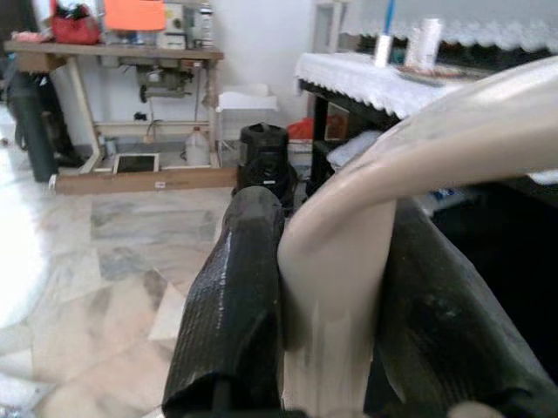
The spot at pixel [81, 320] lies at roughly 109.1 cm from the camera.
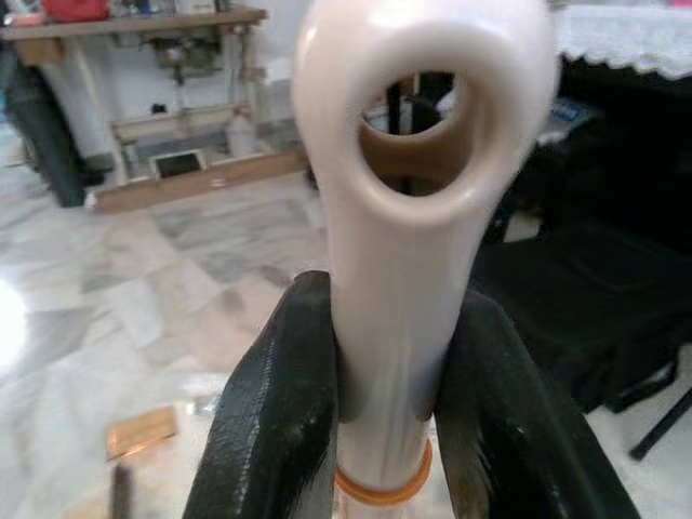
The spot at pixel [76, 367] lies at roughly 113.6 cm from the camera.
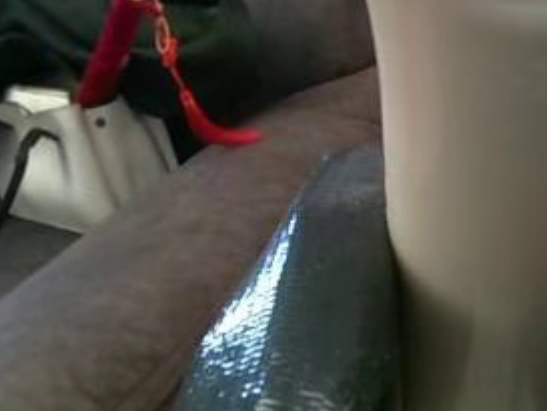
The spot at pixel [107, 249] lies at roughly 81.3 cm from the camera.
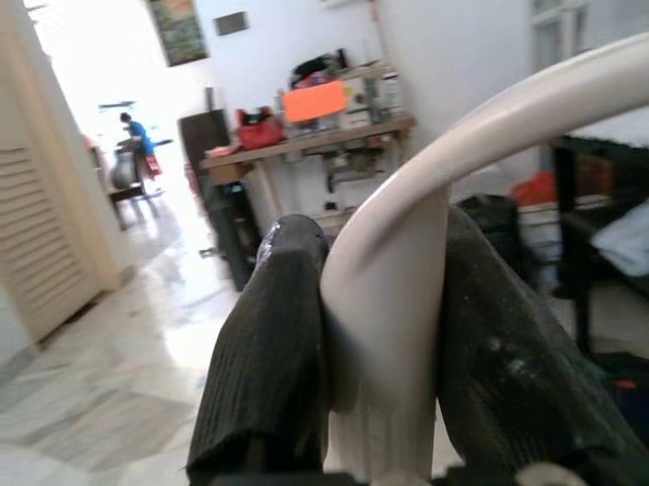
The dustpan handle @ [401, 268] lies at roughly 6.0 cm from the camera.
